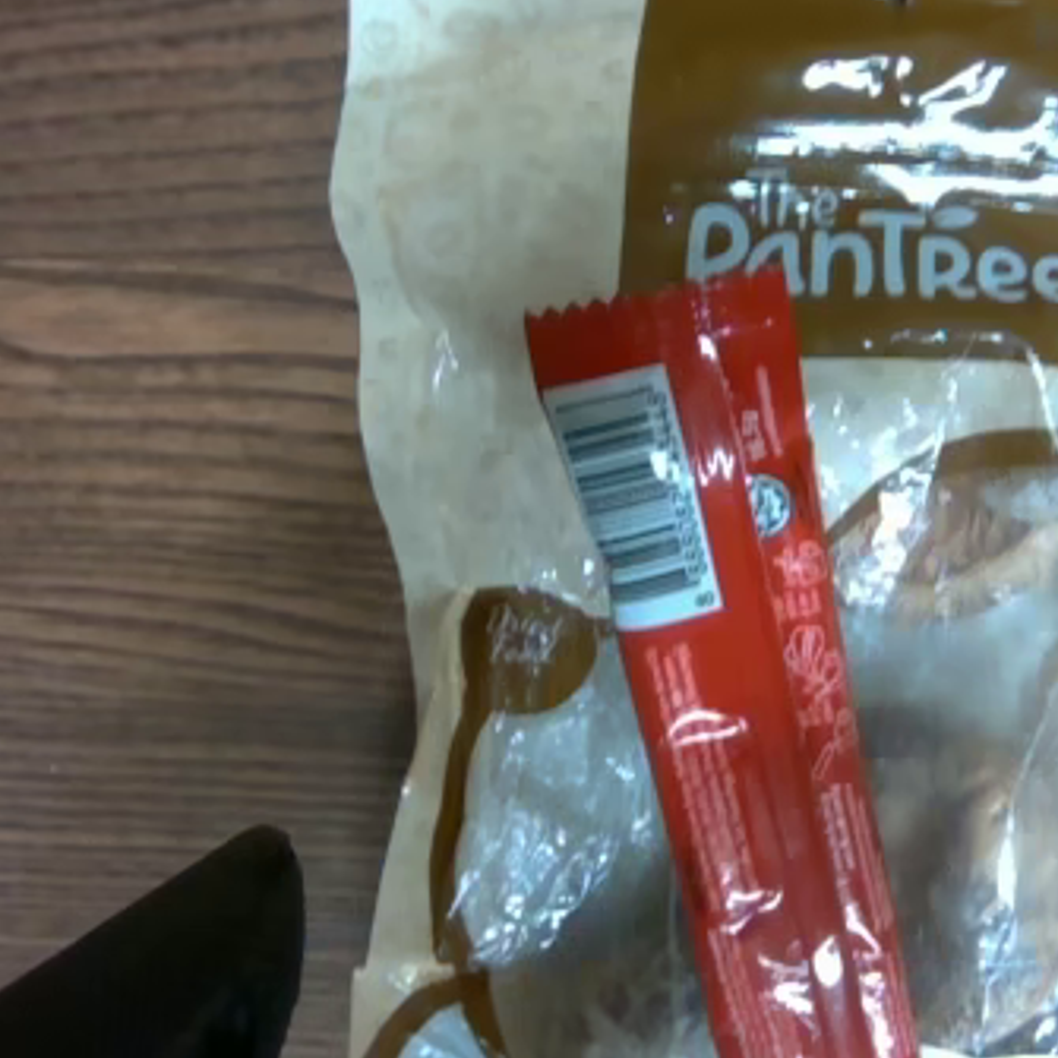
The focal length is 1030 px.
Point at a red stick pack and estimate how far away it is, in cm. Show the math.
Location: (727, 623)
Edge pixels: (640, 712), (846, 676)
Size in the image = sqrt((846 - 640)^2 + (712 - 676)^2) = 209 px
Real size ≈ 2.8 cm
Distance from the camera = focal length * real size / size in the image = 1030 * 2.8 / 209 = 13.8 cm
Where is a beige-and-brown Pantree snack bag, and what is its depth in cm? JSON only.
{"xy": [1056, 156], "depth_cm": 13.5}
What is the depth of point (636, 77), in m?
0.138
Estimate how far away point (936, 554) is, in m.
0.142
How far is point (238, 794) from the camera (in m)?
0.181
